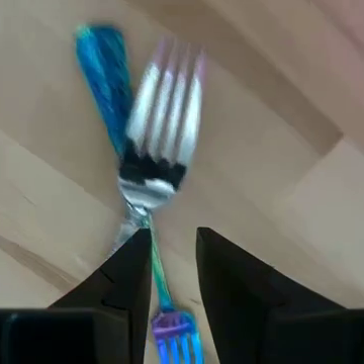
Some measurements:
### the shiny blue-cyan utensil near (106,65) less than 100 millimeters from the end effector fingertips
yes

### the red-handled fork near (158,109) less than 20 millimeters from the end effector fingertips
no

